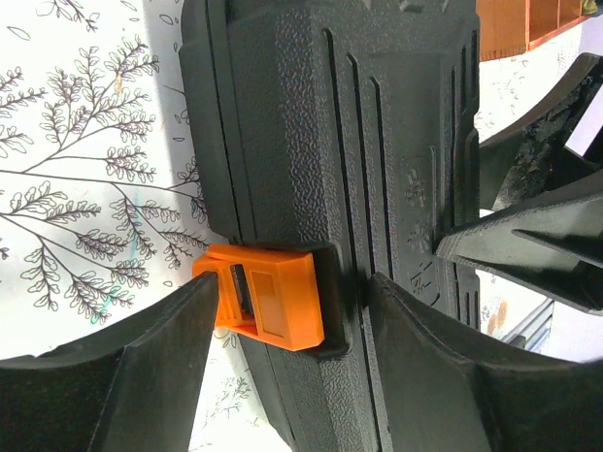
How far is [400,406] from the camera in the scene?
0.103 meters

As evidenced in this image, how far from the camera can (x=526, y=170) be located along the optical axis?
0.237m

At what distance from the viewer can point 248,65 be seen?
0.121 meters

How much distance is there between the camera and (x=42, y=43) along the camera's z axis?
0.118m

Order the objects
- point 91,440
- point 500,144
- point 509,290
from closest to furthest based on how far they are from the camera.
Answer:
point 91,440 → point 500,144 → point 509,290

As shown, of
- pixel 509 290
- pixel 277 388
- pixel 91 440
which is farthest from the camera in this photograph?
pixel 509 290

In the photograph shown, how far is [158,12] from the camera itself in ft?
0.465

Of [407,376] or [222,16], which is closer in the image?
[407,376]

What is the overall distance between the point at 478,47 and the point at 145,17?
0.155 m

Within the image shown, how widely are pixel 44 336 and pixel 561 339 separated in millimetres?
857

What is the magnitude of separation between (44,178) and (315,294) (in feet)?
0.320

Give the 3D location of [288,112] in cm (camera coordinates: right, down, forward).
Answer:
(-0.4, -3.5, 11.7)

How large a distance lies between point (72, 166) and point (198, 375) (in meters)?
0.083

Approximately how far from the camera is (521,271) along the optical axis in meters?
0.191

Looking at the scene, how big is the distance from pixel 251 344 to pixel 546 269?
152 millimetres

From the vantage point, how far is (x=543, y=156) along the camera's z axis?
0.232 metres

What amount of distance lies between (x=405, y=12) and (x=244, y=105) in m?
0.074

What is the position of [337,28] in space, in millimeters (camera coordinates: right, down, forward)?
(11, -62, 119)

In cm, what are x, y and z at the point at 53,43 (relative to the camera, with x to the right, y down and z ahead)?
(-7.9, -5.9, 12.0)

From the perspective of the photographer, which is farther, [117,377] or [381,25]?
[381,25]

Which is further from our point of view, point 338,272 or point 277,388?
point 277,388

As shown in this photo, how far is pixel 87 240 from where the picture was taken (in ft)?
0.438

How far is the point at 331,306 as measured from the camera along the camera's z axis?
135 mm
